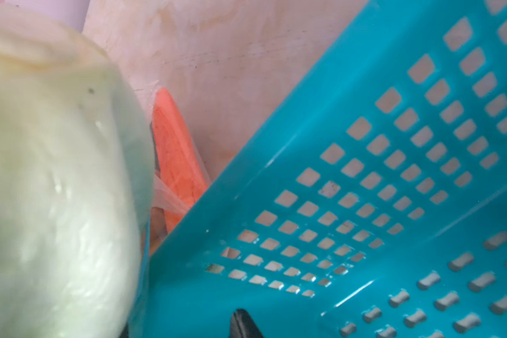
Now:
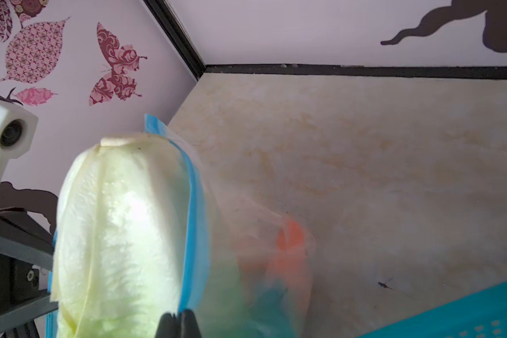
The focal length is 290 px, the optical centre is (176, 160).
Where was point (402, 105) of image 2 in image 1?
out of view
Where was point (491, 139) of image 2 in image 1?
out of view
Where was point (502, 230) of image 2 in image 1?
out of view
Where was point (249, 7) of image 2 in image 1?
out of view
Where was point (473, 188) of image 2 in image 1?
out of view
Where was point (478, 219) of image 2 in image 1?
out of view
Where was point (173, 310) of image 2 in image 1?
moved
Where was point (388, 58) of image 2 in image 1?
out of view
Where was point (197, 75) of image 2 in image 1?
out of view
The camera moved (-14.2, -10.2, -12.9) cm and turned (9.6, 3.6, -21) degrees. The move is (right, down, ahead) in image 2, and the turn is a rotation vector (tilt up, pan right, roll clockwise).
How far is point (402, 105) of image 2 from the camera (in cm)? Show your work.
Same point in image 1: out of view, so can't triangulate
Depth by eye ~ 42.2 cm
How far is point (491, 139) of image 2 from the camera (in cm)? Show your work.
Same point in image 1: out of view, so can't triangulate
Depth by eye ~ 33.7 cm
